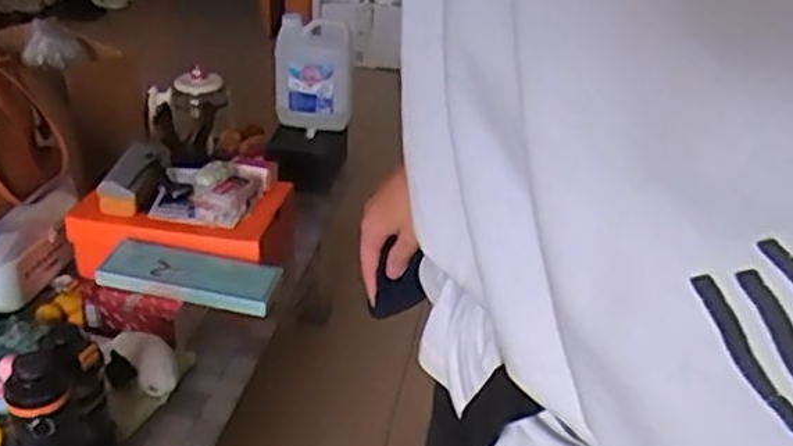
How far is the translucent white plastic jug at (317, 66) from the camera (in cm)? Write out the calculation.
Opposite edges: (313, 19), (313, 134)
Actual size: about 23.6 cm
Size in pixels = 134 - 19 = 115 px
Focal length: about 840 px
Depth = focal length * actual size / size in pixels = 840 * 23.6 / 115 = 172.4 cm
